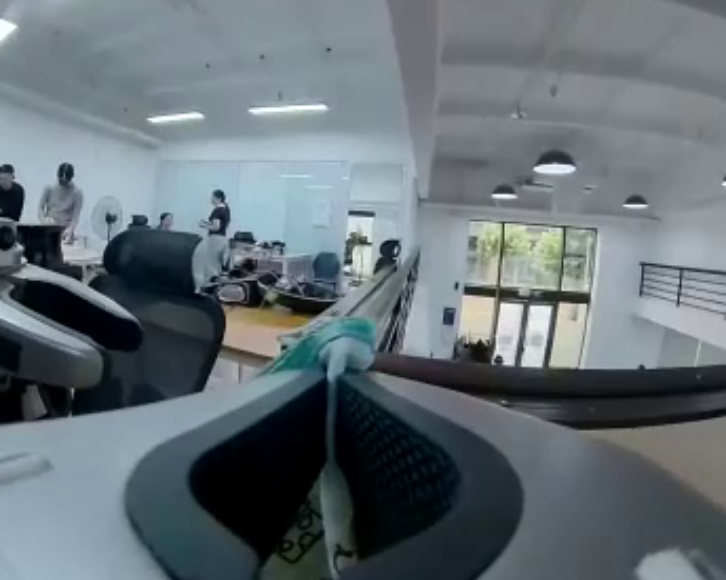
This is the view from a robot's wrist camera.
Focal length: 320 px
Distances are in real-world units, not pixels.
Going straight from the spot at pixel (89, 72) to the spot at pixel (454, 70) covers 6.35 m.
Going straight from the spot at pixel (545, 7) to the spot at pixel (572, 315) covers 6.46 m.
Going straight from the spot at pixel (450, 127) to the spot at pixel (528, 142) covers 1.73 m.
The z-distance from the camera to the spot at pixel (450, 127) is 5.43 m.
